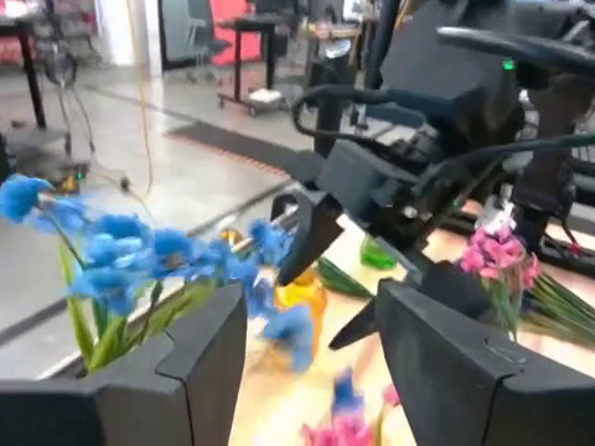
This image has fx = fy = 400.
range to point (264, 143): 11.9 ft
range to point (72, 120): 12.1 ft
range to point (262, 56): 16.5 ft
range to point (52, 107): 11.8 ft
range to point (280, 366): 1.5 ft
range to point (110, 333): 0.7 ft
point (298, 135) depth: 12.8 ft
